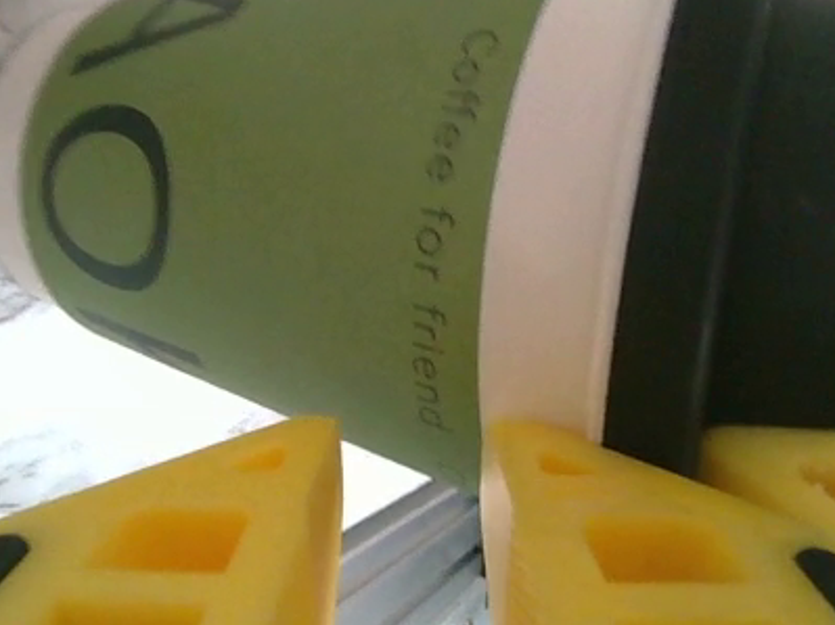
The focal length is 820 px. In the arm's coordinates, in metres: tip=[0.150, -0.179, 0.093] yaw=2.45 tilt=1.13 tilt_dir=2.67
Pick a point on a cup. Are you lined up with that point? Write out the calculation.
Cup: pixel (308, 210)
Spot straight below the gripper: (415, 458)
Offset right in the image ≈ 0.005 m (measured in the arm's xy plane; from this camera angle, the point appears left of the landing spot)
Offset up in the image ≈ 0.026 m
Image right, in the arm's axes = (cos(yaw), sin(yaw)) = (cos(2.45), sin(2.45)) = (-0.770, 0.638)
Image up, in the arm's axes = (-sin(yaw), cos(yaw)) = (-0.638, -0.770)
Move = offset right × image right + offset up × image up = 0.005 × (-0.770, 0.638) + 0.026 × (-0.638, -0.770) = (-0.020, -0.017) m
Goal = tip + move = (0.150, -0.179) + (-0.020, -0.017) = (0.130, -0.196) m
Distance to move = √((-0.020)² + (-0.017)²) = 0.026 m
Lined up (within 0.02 m)? 0.026 ≥ 0.02, so no
